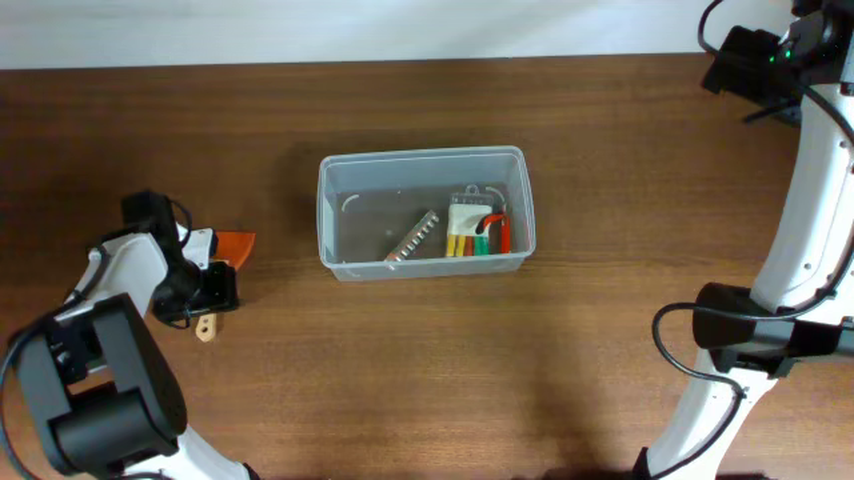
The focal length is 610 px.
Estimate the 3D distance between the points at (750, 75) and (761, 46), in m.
0.03
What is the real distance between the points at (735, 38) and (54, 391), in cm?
70.9
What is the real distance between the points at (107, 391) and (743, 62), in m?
0.66
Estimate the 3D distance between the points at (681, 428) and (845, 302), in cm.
23.5
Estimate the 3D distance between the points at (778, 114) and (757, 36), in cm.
8.0
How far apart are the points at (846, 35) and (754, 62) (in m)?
0.19
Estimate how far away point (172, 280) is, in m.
0.74
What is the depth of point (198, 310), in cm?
82.8
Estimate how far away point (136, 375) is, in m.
0.47
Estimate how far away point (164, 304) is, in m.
0.83
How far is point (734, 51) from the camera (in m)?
0.63
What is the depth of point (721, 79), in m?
0.64
